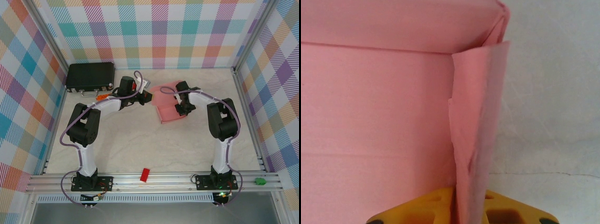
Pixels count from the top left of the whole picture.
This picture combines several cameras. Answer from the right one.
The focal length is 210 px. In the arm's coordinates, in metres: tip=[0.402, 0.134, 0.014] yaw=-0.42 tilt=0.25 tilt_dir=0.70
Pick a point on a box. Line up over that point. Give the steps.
Box: at (371, 99)
Spot straight below the gripper: (460, 196)
Offset right in the image ≈ -0.035 m
Offset up in the image ≈ 0.046 m
Image right, in the arm's axes = (cos(yaw), sin(yaw)) = (cos(-0.42), sin(-0.42)) = (0.913, -0.408)
Image up, in the arm's axes = (-sin(yaw), cos(yaw)) = (0.408, 0.913)
Move = offset right · image right + offset up · image up = -0.035 · (0.913, -0.408) + 0.046 · (0.408, 0.913) = (-0.013, 0.056) m
Target = tip + move = (0.402, 0.134) + (-0.013, 0.056) = (0.389, 0.190) m
Distance to move = √((-0.013)² + 0.056²) = 0.057 m
Lined up already (within 0.02 m)? 0.057 ≥ 0.02, so no
